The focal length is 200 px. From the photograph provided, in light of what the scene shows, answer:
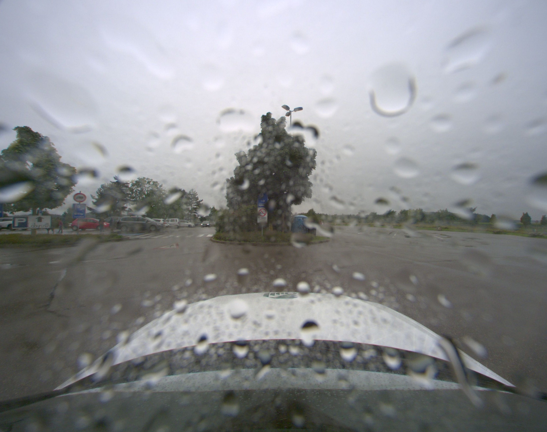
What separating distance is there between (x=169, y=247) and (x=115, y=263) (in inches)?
128

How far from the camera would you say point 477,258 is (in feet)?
25.1

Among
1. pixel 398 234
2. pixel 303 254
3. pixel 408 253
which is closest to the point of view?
pixel 303 254

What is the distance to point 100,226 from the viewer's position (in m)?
21.9

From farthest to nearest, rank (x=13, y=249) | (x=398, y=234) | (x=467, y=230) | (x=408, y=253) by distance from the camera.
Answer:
(x=467, y=230), (x=398, y=234), (x=13, y=249), (x=408, y=253)

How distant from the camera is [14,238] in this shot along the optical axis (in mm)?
10958

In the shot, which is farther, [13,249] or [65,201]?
[65,201]

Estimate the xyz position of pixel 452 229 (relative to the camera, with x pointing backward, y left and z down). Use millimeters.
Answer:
(-35463, -30420, 2564)

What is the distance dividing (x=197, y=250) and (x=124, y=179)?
60.4 m

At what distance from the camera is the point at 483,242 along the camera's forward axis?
14.1m

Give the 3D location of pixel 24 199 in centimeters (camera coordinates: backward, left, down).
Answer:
(-1123, 1386, -81)

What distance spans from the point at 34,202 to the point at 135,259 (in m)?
9.58

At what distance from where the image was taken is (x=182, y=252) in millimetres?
8785

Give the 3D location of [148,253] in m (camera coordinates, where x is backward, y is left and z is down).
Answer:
(-8.62, 5.42, 1.62)

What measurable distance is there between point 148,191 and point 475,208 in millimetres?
110334

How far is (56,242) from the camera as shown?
36.8 feet

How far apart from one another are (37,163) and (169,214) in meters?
38.5

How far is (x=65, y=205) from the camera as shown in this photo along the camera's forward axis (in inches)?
481

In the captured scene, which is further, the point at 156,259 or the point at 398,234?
the point at 398,234

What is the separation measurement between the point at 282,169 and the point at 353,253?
5.64 metres

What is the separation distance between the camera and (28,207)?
1134cm

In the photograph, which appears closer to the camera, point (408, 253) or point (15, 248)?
point (408, 253)

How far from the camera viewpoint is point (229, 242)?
11413 millimetres
